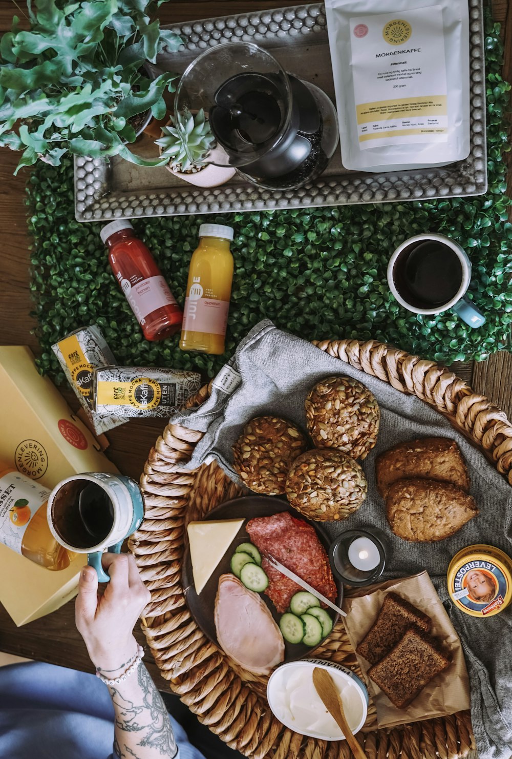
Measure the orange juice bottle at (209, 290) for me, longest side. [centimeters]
15.9 cm

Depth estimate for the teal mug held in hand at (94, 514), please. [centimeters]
94.9 cm

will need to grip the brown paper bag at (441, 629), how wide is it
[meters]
0.118 m

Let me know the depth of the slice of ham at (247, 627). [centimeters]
106.4 cm

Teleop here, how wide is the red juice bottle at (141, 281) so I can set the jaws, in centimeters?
5.4 cm

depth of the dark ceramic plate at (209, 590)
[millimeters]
1091 mm

